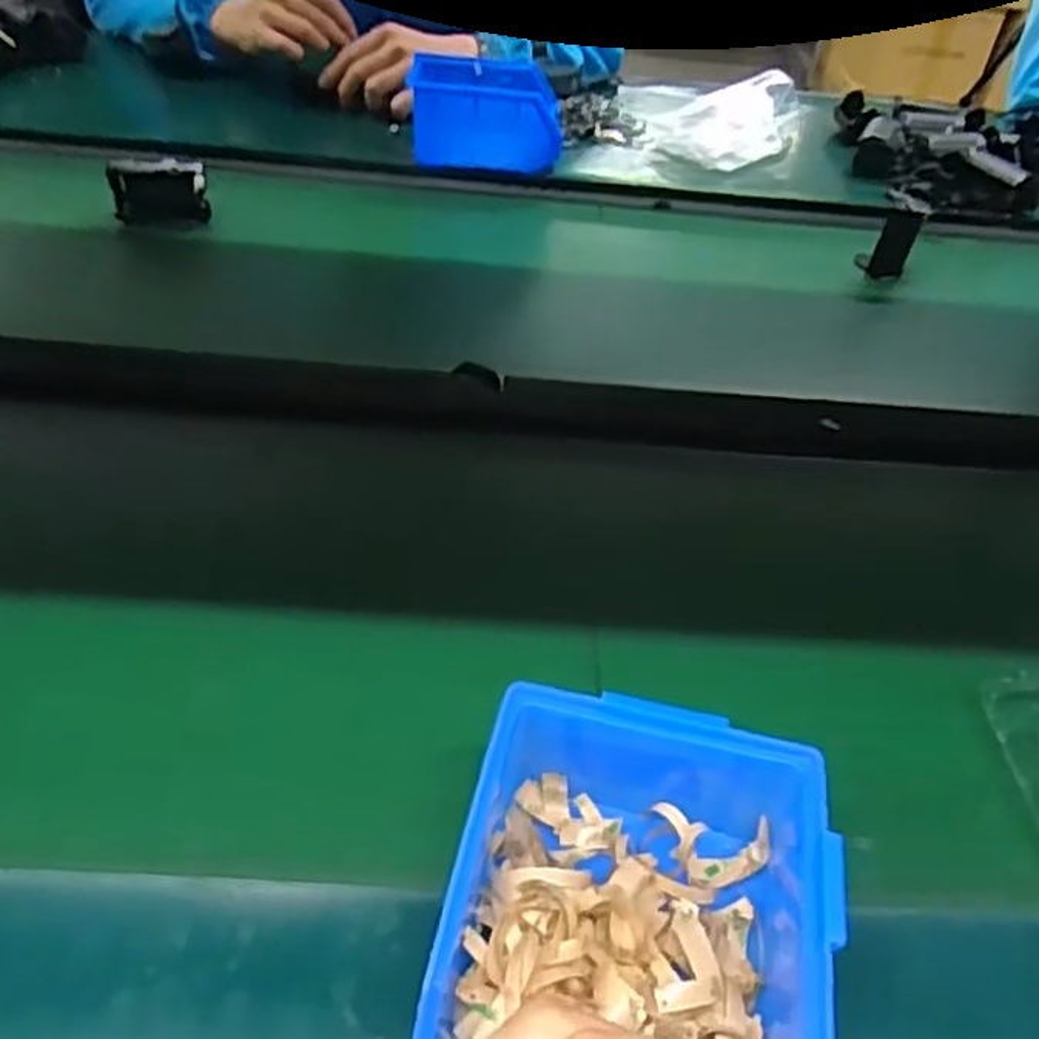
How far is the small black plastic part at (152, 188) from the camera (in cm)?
69.6
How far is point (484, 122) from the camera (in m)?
0.786
